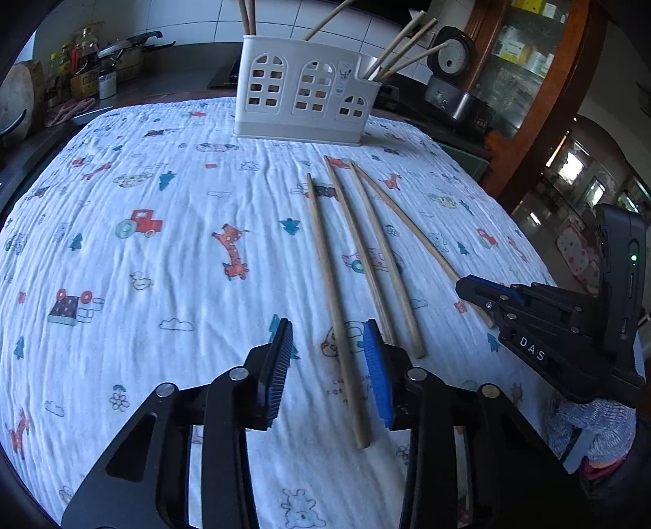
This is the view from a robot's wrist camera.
Estimate the distance from the camera to point (x=224, y=309).
around 141 millimetres

Estimate the distance from the camera to point (x=440, y=338).
around 166 millimetres

Estimate the distance from the camera to point (x=339, y=125).
around 316 millimetres

Estimate the distance from the camera to point (x=536, y=330).
around 109 millimetres

Estimate the distance from the camera to point (x=404, y=416).
around 66 millimetres

